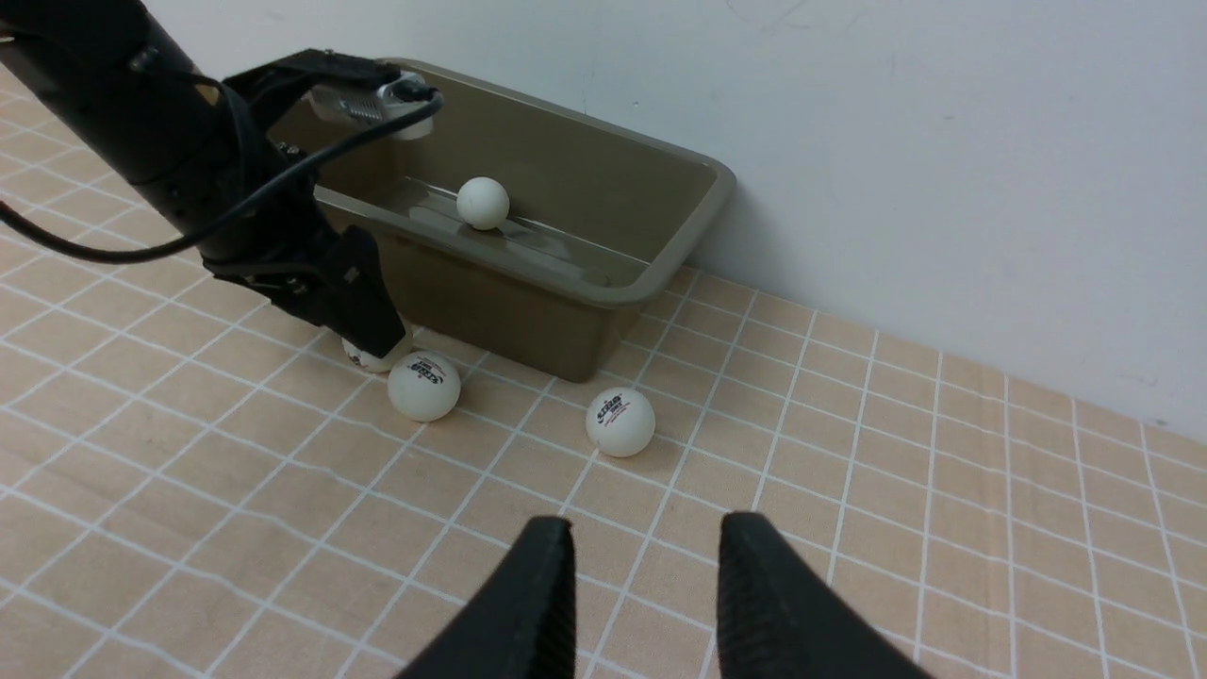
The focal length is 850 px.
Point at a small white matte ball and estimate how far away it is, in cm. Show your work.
Position in the image: (425, 380)
Opposite edges: (399, 411), (449, 361)
Span in pixels = sqrt((449 - 399)^2 + (411 - 361)^2) = 71 px
Physical span: about 3.9 cm
Depth = focal length * physical span / span in pixels = 850 * 3.9 / 71 = 46.7 cm
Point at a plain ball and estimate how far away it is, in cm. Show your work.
Position in the image: (484, 204)
Opposite edges: (456, 203), (509, 203)
Span in pixels = 509 - 456 = 53 px
Physical span: about 4.0 cm
Depth = focal length * physical span / span in pixels = 850 * 4.0 / 53 = 64.2 cm
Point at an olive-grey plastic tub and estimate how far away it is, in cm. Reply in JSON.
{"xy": [534, 289], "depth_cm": 48.7}
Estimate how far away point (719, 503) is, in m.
0.48
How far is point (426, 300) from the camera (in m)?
0.54
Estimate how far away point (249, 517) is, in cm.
42.2
